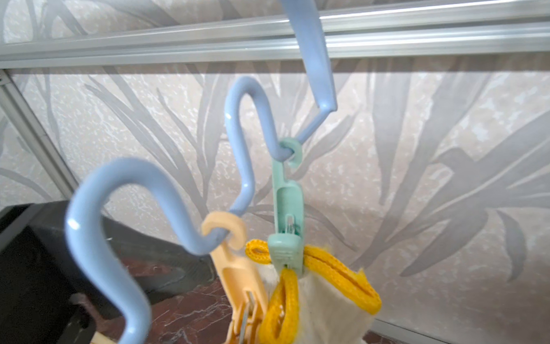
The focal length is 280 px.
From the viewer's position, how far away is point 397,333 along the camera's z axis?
1.313 ft

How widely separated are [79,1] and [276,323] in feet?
1.511

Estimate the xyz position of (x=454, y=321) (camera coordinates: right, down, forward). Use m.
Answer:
(0.253, 0.197, 0.376)

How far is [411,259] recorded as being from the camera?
0.359 meters

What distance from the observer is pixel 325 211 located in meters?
0.385

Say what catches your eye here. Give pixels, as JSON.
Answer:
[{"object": "green clip", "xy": [287, 208]}]

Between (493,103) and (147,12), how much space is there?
372 mm

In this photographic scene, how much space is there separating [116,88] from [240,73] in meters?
0.227

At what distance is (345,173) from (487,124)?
141 mm

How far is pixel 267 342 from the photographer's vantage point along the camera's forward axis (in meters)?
0.089

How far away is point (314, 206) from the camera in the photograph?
1.275 ft

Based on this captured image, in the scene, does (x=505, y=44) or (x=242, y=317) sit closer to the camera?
(x=242, y=317)

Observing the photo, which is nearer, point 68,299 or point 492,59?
point 68,299

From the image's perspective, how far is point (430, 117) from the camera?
0.270 meters

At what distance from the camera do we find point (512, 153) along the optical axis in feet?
0.835

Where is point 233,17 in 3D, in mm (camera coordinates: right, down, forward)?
(-43, -148, 305)

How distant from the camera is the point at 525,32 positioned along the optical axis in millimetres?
185

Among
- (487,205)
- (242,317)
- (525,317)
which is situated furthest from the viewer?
(525,317)
